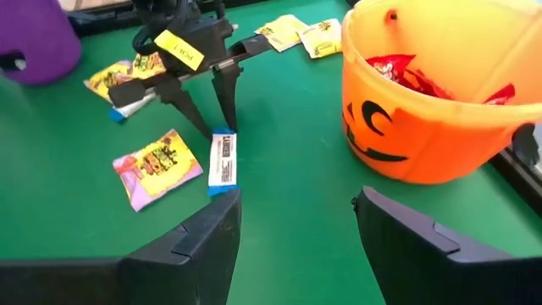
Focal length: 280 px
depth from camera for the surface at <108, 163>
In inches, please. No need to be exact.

I'd say 13 in.

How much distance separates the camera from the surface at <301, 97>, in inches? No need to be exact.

Somewhere near 15 in.

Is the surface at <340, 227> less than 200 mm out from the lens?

No.

